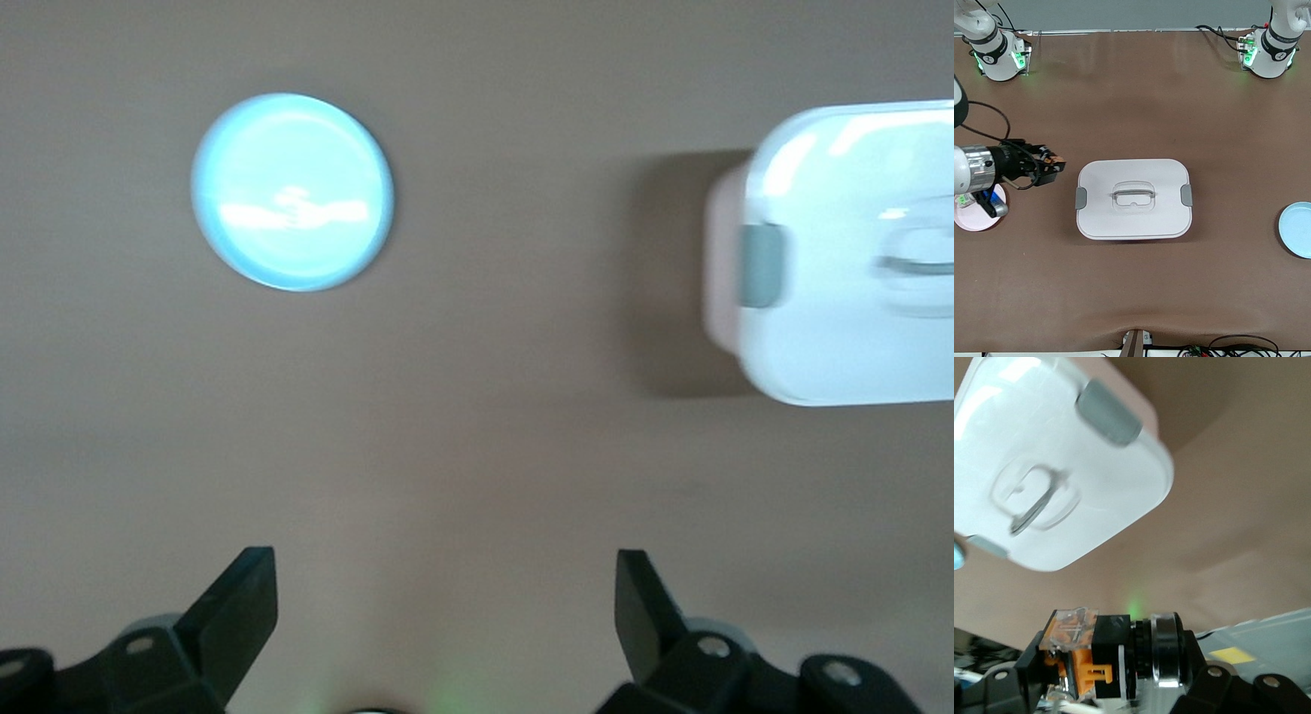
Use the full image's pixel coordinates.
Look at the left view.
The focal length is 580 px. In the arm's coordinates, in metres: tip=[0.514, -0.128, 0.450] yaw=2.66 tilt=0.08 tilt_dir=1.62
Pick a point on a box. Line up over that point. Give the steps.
Box: at (834, 253)
Where the gripper would land: (455, 357)
Error right in the image ~ 0.304 m
Error up in the image ~ 0.097 m
Image right, in the arm's axes = (cos(yaw), sin(yaw)) = (cos(2.66), sin(2.66)) = (-0.886, 0.463)
Image up, in the arm's axes = (-sin(yaw), cos(yaw)) = (-0.463, -0.886)
Move = error right * image right + error up * image up = 0.304 * (-0.886, 0.463) + 0.097 * (-0.463, -0.886) = (-0.314, 0.055) m
Target = tip + move = (0.514, -0.128) + (-0.314, 0.055) = (0.200, -0.073) m
Length of the move = sqrt((-0.314)**2 + 0.055**2) = 0.319 m
Lined up already (within 0.02 m)? 0.319 >= 0.02, so no
